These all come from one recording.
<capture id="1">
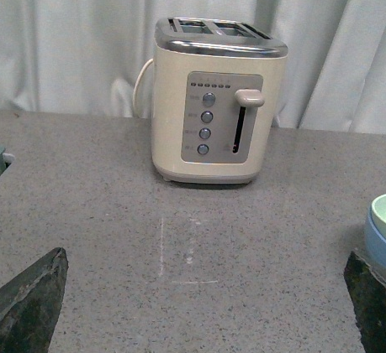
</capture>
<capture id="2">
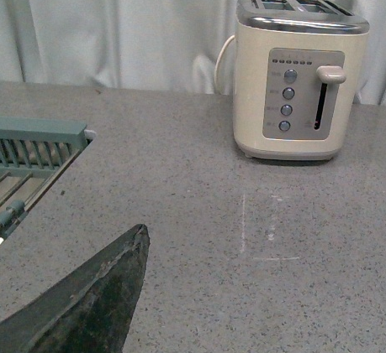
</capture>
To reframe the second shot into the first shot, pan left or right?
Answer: right
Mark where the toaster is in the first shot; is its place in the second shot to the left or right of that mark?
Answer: right
